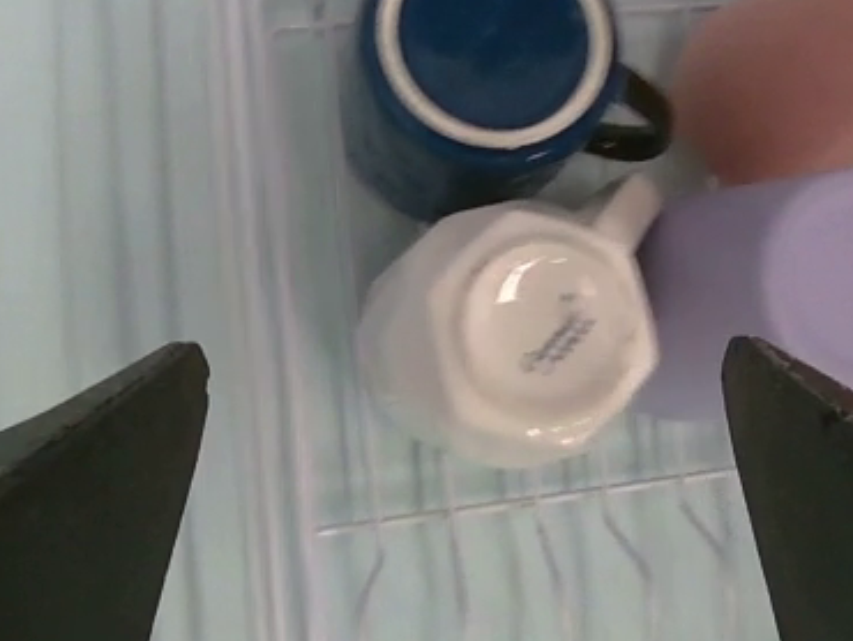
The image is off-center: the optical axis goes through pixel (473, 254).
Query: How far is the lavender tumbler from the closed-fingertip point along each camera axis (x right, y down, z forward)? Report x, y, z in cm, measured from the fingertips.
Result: 9.5, -1.4, 8.1
